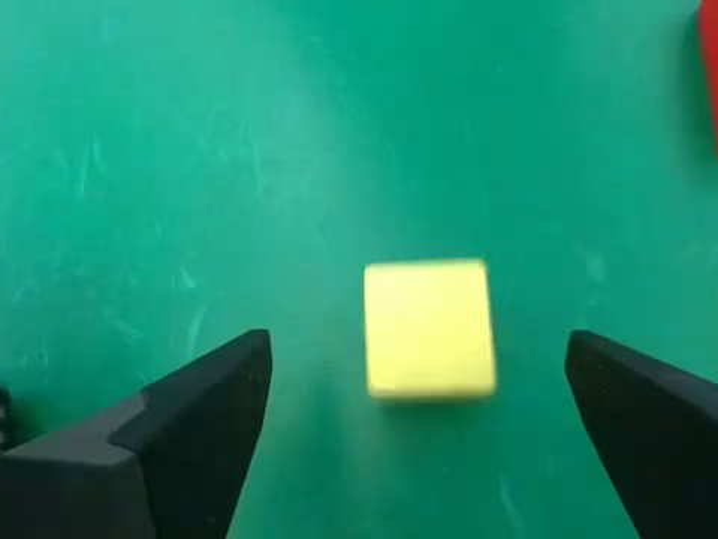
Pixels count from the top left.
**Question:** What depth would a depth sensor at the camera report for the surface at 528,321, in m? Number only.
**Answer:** 0.153

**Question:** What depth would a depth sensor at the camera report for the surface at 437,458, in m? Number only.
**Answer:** 0.143

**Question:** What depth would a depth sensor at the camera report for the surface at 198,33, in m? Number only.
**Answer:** 0.199

